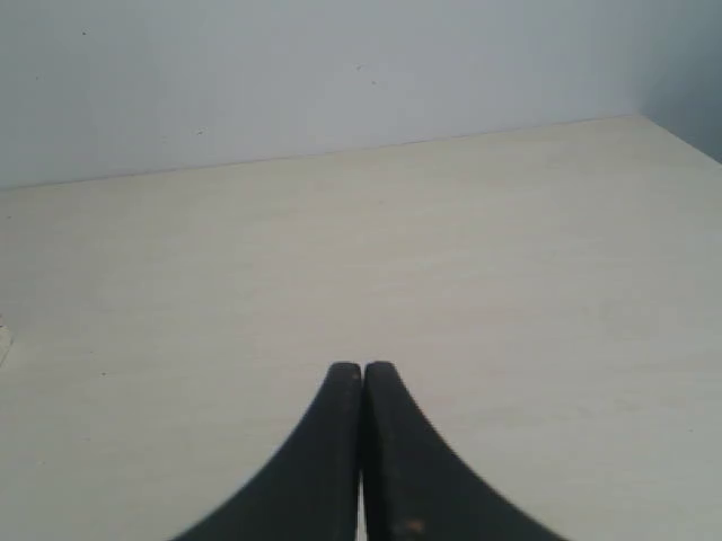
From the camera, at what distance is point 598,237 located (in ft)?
1.569

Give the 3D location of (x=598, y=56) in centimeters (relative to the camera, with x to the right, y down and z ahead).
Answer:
(27.2, -21.9, 63.9)

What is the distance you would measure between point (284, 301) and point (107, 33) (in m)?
0.357

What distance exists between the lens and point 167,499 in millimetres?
306

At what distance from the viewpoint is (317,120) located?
0.656 m

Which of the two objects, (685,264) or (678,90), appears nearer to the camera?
(685,264)

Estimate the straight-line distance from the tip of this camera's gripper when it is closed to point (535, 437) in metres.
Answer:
0.235

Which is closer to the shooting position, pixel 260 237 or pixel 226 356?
pixel 226 356

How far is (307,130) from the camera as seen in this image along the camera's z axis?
0.663 meters

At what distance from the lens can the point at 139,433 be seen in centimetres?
34.5

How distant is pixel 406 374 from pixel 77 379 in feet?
0.746

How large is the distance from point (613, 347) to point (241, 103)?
0.463 meters

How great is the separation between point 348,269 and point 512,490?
227 mm

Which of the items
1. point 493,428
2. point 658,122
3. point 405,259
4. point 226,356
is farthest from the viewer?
point 658,122

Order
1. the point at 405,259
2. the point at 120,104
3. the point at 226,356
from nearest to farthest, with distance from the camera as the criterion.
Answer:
the point at 226,356, the point at 405,259, the point at 120,104

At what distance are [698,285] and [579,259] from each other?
84mm

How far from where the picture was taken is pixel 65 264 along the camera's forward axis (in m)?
0.515

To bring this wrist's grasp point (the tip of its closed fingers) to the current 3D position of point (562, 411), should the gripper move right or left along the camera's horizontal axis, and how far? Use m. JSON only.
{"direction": "right", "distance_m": 0.121}

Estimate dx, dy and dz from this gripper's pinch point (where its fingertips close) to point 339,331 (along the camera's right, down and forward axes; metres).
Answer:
(-0.014, 0.029, 0.287)

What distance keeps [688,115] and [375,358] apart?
0.566 m

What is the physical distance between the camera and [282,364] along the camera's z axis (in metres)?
0.385

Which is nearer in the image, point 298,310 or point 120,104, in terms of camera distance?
point 298,310

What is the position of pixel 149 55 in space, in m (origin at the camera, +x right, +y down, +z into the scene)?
(-0.222, -0.205, 0.595)

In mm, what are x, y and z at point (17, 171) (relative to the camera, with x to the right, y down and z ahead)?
(-405, -91, 665)

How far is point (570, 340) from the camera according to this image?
0.379m

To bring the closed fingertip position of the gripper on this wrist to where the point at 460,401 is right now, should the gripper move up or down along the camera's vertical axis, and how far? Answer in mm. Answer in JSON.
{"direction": "down", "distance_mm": 62}

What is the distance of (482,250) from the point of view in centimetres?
47.7
